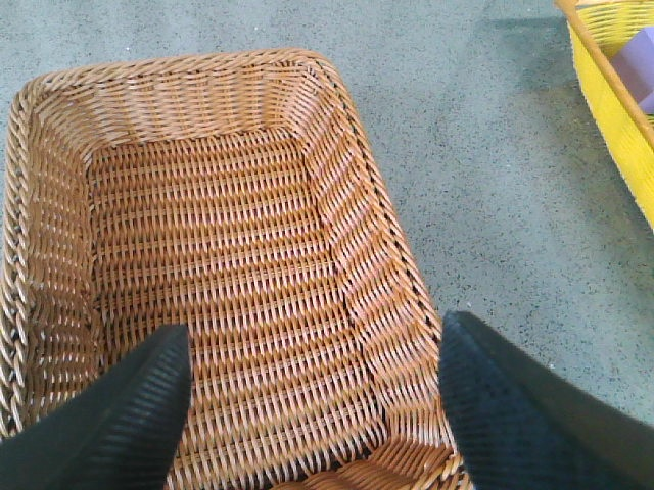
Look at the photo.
10cm: is pixel [145, 293] farther than that from the camera? Answer in JSON.
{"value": true}
the depth at pixel [514, 227] (cm)? Answer in JSON.
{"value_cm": 42.6}
Pixel [79, 362] is how far from pixel [145, 293] (cm)? Answer in JSON.
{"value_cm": 6.2}
What is the distance between the camera and pixel [79, 362] (cm)? Answer in JSON.
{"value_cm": 30.7}
How far from the camera would you say pixel [448, 243] is (cm)? Answer in JSON.
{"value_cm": 41.3}
What distance separates pixel [55, 324] from pixel [448, 243] (cm)? Answer in JSON.
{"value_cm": 28.8}
What is the true 3D distance from pixel [185, 149] to pixel [514, 227] (cm)? Answer in JSON.
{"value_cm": 28.4}
